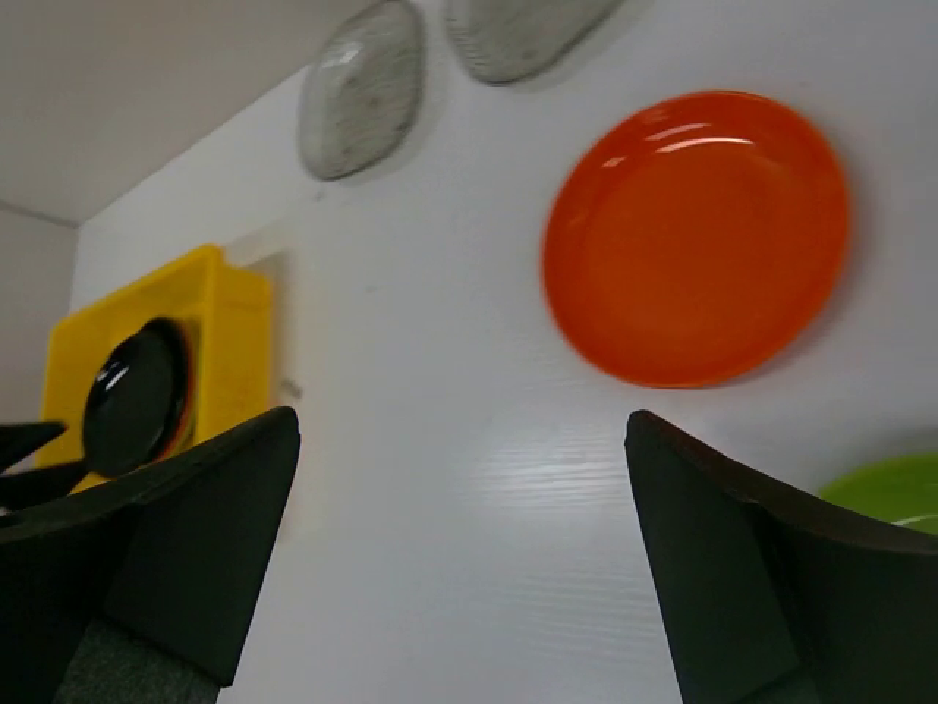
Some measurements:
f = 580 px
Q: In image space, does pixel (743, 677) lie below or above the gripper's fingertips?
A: below
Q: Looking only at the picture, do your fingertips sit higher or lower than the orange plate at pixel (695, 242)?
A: lower
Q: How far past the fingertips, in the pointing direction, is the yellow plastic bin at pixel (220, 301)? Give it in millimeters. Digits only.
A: 249
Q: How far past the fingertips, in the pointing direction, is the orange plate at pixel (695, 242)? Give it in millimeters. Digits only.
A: 147
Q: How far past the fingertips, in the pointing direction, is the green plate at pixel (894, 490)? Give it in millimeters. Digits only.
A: 19
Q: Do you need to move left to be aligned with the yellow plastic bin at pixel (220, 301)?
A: yes
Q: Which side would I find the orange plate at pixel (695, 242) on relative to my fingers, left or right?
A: right
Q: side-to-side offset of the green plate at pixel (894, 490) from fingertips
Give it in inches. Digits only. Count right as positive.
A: 6.5
